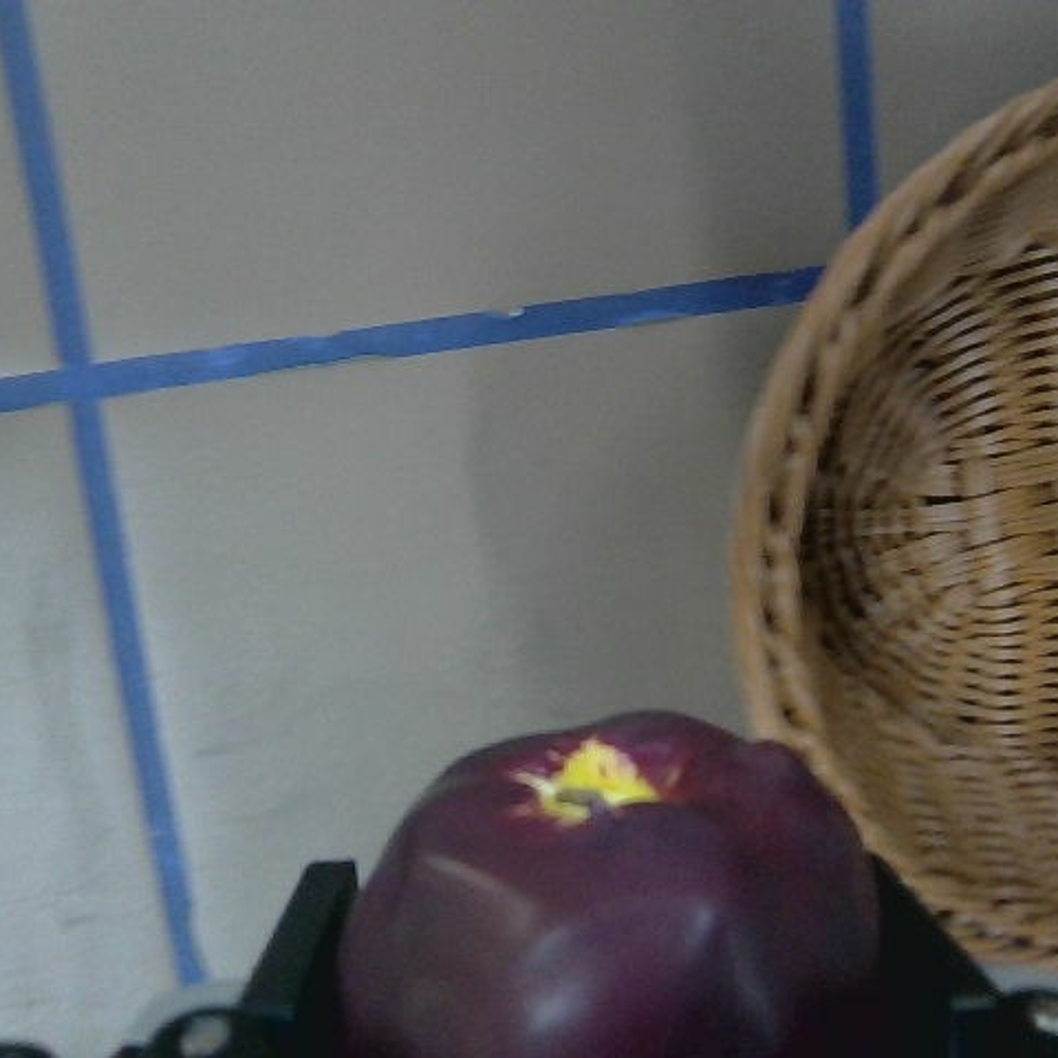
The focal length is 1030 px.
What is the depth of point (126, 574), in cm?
30.8
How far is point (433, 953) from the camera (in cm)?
11.0
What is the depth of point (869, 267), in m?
0.249
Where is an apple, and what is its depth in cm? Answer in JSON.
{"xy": [638, 882], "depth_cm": 10.8}
